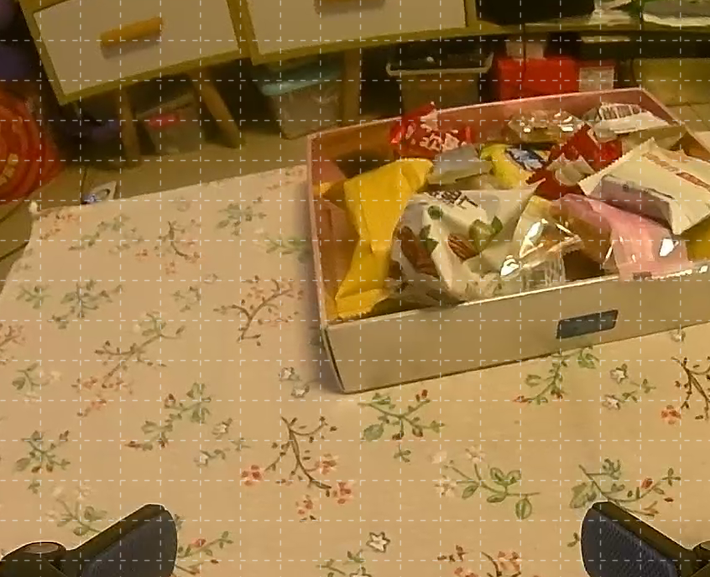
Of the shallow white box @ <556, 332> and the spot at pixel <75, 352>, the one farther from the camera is the spot at pixel <75, 352>.
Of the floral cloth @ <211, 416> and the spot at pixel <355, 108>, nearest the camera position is the floral cloth @ <211, 416>.
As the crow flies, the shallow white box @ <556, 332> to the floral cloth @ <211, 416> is 17.9 cm.
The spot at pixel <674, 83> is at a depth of 106.8 cm.
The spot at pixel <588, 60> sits 103.3 cm from the camera.
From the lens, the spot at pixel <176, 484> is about 28.5 cm away.
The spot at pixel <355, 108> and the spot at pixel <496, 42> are 29.1 cm apart.
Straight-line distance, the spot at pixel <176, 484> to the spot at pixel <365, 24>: 91.3 cm.
